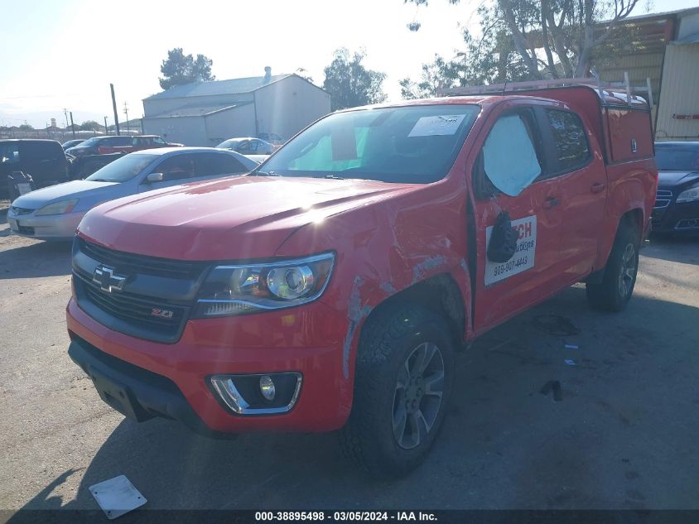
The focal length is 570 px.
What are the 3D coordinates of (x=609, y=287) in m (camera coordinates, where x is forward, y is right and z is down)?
(5.37, 2.46, 0.24)

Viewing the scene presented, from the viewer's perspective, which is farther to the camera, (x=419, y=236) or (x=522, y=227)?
(x=522, y=227)

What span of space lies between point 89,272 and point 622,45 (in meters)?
23.1

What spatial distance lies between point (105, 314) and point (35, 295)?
4464 millimetres

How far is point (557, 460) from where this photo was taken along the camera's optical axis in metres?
3.14

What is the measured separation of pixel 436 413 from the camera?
313cm

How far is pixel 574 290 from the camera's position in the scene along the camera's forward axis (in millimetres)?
6463

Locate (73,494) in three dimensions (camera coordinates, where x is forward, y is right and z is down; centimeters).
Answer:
(287, -139, 117)

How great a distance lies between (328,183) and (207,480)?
5.86 feet

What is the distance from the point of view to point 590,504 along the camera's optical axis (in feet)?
9.08

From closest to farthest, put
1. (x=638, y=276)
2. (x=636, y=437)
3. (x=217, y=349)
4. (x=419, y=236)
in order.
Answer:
(x=217, y=349) < (x=419, y=236) < (x=636, y=437) < (x=638, y=276)

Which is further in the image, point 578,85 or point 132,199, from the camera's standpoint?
point 578,85

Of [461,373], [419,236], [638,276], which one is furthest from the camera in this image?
[638,276]

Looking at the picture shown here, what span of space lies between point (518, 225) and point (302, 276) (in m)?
1.77

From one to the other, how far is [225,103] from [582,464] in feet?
142

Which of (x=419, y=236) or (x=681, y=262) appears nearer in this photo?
(x=419, y=236)

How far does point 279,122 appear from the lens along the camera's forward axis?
43.2 m

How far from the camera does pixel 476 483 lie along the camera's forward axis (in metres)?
2.94

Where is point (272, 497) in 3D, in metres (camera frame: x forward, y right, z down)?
(2.83, -0.38, 1.17)

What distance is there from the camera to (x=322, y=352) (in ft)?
7.85

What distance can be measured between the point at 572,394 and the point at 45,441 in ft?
11.1

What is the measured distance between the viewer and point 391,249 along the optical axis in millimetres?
2681

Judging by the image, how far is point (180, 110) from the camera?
43634 millimetres
